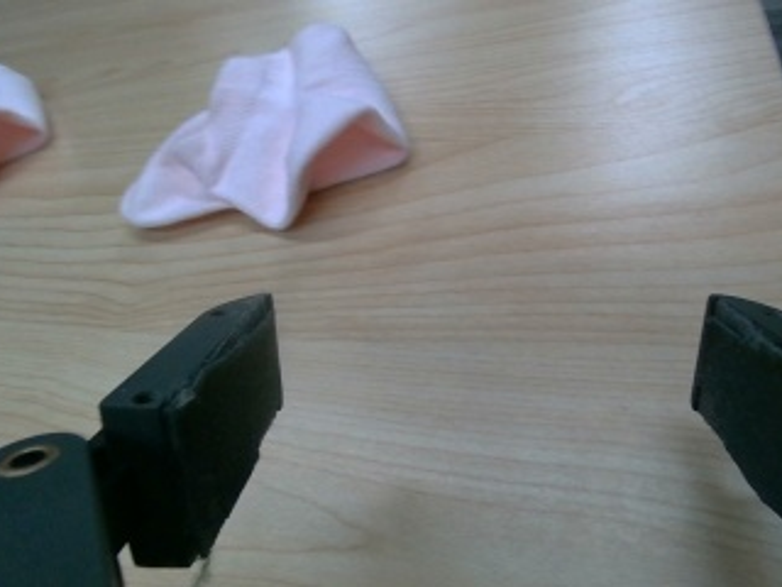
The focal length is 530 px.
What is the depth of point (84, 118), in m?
0.281
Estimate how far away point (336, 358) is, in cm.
14.4
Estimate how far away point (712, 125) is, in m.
0.166
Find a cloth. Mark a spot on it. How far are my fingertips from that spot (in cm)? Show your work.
Where the fingertips would meet: at (485, 324), depth ≈ 11.2 cm
Cloth: at (299, 130), depth ≈ 17.9 cm
Ahead = object depth − fingertip depth = 17.9 − 11.2 = 6.7 cm
Right of the fingertips ≈ -5.8 cm
Down from the fingertips ≈ -6.1 cm
Total distance = √(ahead² + right² + down²) = √(6.7² + (-5.8)² + (-6.1)²) = 10.8 cm
